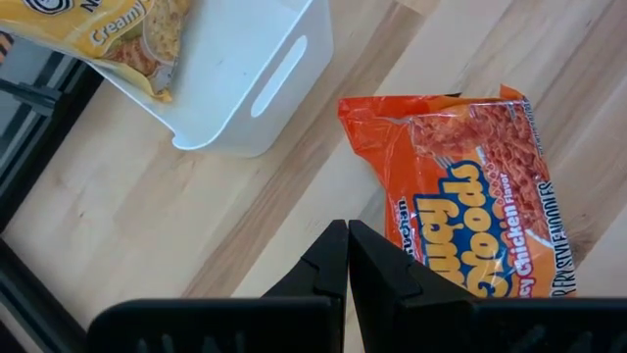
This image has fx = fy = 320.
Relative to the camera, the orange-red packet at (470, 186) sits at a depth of 173 millimetres.
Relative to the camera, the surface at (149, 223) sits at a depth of 272 millimetres.
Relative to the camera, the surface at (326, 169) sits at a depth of 243 millimetres.
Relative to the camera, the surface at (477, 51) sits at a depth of 227 millimetres.
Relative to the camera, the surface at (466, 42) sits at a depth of 230 millimetres.
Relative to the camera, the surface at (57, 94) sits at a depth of 281 millimetres.
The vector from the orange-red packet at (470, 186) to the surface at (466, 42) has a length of 121 millimetres.
